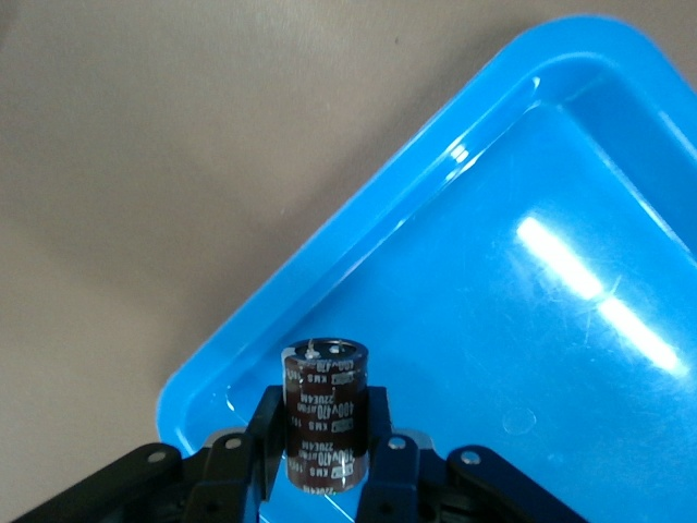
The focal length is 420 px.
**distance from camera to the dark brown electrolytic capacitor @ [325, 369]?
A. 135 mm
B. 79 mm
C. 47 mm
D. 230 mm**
A

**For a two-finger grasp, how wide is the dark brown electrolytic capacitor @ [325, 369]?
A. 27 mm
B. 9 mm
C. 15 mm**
A

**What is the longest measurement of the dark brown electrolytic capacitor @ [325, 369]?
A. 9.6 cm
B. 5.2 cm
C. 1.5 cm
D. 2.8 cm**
B

